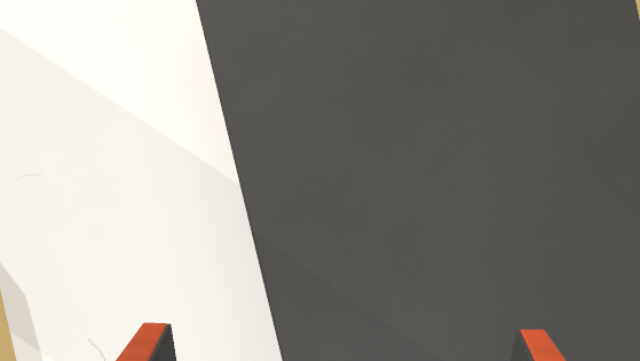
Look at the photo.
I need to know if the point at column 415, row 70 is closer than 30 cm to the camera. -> Yes.
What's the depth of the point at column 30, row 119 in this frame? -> Approximately 18.5 cm.
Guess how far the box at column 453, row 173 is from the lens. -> Approximately 14.7 cm.
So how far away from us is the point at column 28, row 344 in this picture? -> Approximately 18.7 cm.
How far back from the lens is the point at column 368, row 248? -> Approximately 14.6 cm.
